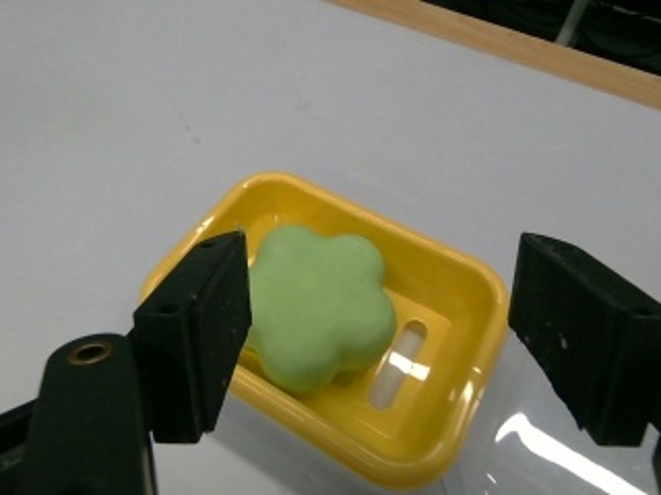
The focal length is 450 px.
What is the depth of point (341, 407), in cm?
17.6
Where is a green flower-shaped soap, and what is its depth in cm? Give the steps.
Position in the image: (323, 312)
Edges: (317, 388), (325, 237)
Apparent size = √((325 - 317)² + (388 - 237)²) = 151 px
Actual size ≈ 5.6 cm
Depth = focal length · actual size / apparent size = 450 · 5.6 / 151 = 16.7 cm
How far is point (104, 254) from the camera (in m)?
0.22
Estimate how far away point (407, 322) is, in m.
0.20
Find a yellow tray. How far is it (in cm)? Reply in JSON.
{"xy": [395, 442], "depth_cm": 16.9}
